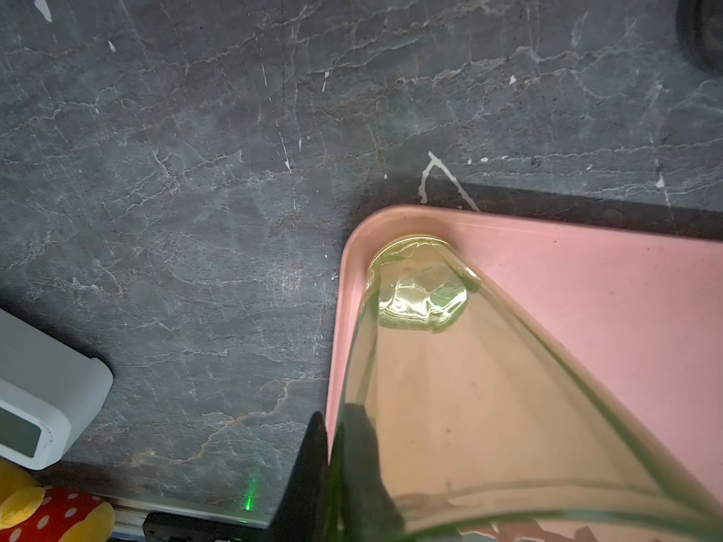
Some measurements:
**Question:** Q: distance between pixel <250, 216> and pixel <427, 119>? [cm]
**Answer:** approx 10.9 cm

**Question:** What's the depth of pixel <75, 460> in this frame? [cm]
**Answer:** That's 28.1 cm.

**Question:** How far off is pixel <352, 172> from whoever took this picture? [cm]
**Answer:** Its depth is about 16.3 cm.

